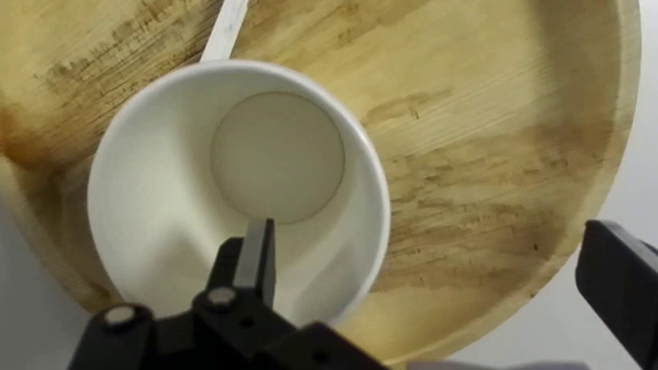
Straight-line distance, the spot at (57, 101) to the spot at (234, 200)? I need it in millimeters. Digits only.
85
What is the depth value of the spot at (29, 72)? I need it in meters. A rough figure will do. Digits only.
0.24
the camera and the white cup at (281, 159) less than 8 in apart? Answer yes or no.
no
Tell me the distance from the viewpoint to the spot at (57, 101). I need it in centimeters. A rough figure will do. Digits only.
25
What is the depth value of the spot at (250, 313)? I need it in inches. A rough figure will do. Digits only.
4
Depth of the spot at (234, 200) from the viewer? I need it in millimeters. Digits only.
253
